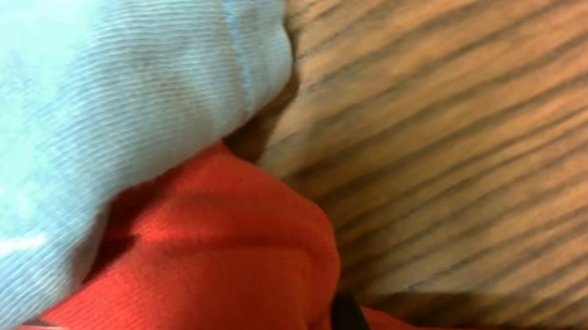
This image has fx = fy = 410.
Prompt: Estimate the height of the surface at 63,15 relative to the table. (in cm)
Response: 2.8 cm

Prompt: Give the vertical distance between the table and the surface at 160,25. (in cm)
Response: 2.7 cm

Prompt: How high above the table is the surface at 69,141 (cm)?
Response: 3.7 cm

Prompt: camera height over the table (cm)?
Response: 10.4 cm

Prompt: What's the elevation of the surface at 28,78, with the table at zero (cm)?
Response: 3.2 cm

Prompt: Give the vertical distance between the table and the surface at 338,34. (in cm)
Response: 0.0 cm

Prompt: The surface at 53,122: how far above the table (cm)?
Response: 3.6 cm

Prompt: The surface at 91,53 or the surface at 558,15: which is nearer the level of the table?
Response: the surface at 558,15

